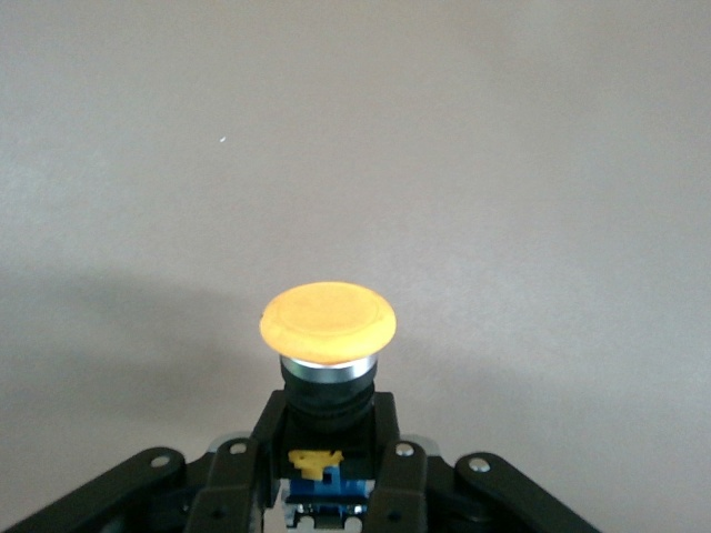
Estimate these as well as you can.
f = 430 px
**Can the camera see the cap right now? Answer in JSON.**
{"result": true}

**From where this photo was taken, how far away is the surface at (652,400)? (Unit: mm) Answer in JSON.**
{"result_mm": 327}

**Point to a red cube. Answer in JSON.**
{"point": null}

